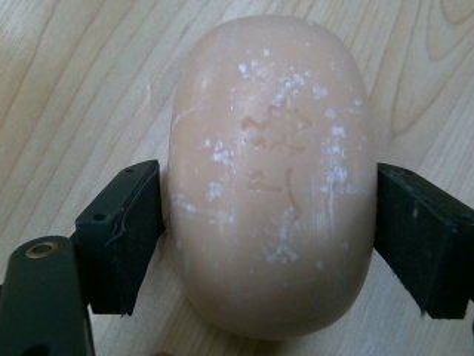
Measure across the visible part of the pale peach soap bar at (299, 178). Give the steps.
Real size ≈ 4.9 cm
Endpoints: (168, 173), (375, 182)
Apparent size = √((375 - 168)² + (182 - 173)²) = 207 px
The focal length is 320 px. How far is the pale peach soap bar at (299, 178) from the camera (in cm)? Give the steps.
Distance from the camera = focal length × real size / apparent size = 320 × 4.9 / 207 = 7.6 cm
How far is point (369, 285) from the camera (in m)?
0.102
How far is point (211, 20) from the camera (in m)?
0.114
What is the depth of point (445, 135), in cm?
10.7
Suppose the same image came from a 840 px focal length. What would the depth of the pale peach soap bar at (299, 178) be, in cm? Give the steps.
Distance from the camera = focal length × real size / apparent size = 840 × 4.9 / 207 = 19.9 cm
